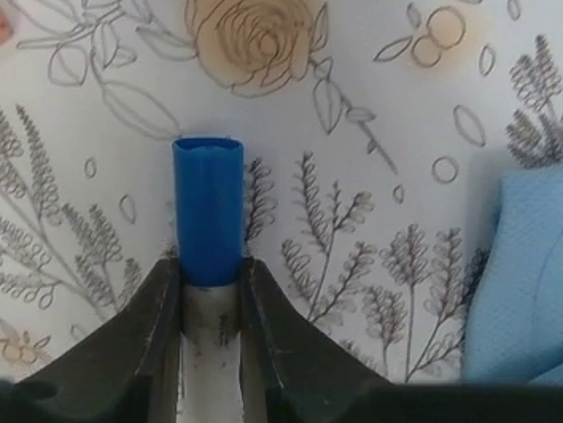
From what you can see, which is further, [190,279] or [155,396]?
[190,279]

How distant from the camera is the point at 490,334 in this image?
16.0 centimetres

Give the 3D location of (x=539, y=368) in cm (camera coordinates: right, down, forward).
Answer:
(6.3, 3.9, 16.2)

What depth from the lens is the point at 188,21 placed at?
0.133m

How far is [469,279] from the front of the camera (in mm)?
159

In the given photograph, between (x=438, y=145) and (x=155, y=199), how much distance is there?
6.7 cm

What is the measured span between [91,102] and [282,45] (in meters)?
0.044

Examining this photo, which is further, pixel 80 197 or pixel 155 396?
pixel 80 197

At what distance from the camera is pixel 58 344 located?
15.7 cm

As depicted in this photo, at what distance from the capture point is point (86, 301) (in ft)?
0.502

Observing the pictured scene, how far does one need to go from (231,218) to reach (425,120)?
0.050 m

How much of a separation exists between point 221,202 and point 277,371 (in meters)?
0.054

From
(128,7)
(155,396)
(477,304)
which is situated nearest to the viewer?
(155,396)

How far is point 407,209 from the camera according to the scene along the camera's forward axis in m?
0.152

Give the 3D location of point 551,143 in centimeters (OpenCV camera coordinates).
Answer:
(6.2, -1.6, 15.0)

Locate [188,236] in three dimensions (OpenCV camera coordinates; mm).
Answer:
(-20, 5, 133)

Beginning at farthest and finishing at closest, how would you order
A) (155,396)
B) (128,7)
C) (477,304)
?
(477,304)
(128,7)
(155,396)

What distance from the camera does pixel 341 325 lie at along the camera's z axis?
161mm

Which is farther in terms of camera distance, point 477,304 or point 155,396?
point 477,304

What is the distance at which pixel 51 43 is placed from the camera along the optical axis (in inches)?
5.19

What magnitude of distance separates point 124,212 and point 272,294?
0.049 m

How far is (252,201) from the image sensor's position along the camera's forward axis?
0.148m

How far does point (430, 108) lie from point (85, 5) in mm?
80
